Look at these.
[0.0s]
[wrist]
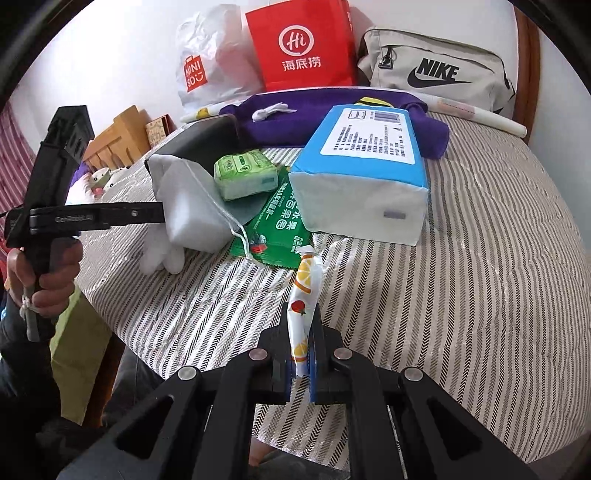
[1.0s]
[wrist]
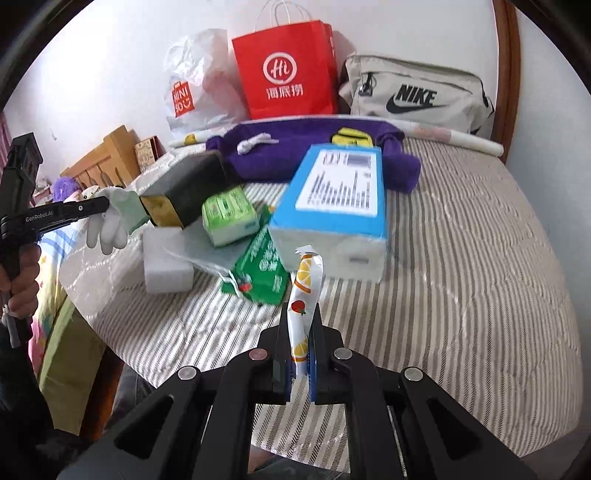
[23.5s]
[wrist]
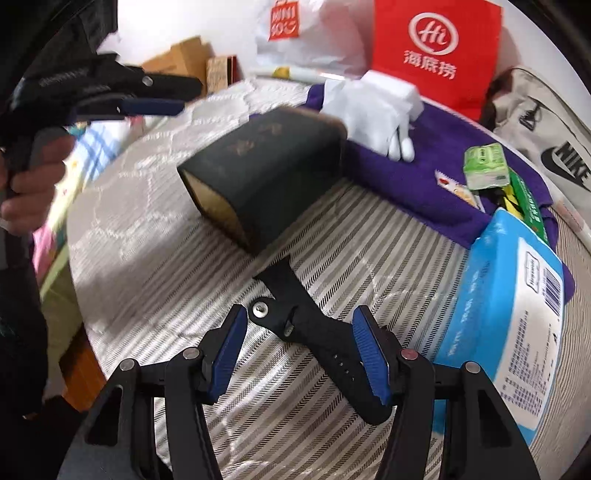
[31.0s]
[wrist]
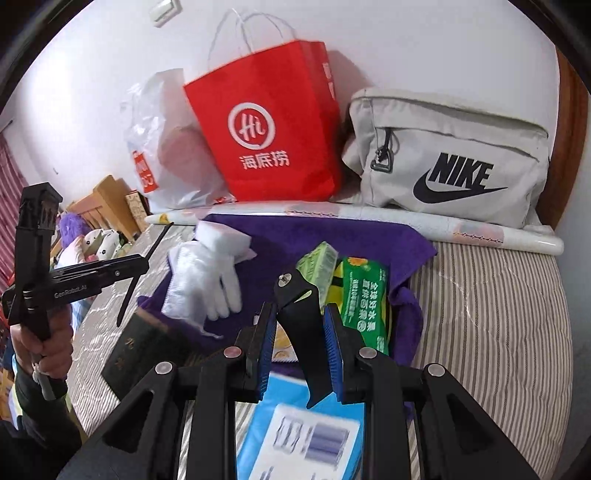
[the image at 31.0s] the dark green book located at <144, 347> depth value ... 19.9 centimetres.
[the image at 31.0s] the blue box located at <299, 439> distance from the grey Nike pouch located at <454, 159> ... 33.9 centimetres.
